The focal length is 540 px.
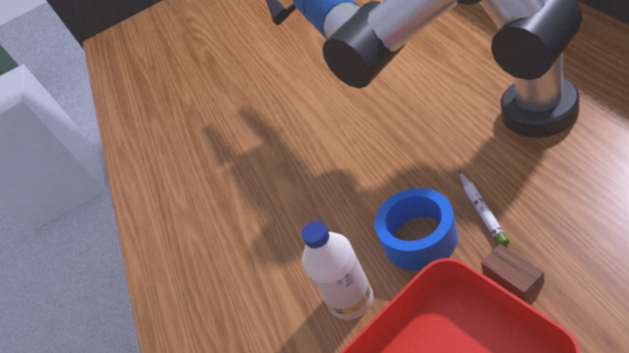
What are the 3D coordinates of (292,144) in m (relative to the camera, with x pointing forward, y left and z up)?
(0.981, 0.040, 0.058)

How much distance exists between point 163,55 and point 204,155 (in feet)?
1.51

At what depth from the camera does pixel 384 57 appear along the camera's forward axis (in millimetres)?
754

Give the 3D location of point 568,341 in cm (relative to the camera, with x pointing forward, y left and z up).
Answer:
(55.6, -26.5, -17.2)

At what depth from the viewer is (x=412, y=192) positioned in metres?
0.75

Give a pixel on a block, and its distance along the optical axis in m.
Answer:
(513, 272), 0.643 m

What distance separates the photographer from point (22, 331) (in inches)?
76.63

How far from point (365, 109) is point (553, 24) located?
14.48 inches

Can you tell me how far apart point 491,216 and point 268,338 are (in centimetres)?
34.0

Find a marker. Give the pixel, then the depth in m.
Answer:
(484, 212), 0.726 m

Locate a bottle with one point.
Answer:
[335,271]

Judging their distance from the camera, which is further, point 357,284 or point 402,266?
point 402,266

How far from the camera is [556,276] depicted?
0.65 metres

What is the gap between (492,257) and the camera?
666 mm

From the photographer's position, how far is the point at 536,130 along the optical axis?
787 millimetres

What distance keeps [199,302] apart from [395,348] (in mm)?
308

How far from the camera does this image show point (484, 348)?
61.4cm

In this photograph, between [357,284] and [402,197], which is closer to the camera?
[357,284]

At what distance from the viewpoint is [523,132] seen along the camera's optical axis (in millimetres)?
803
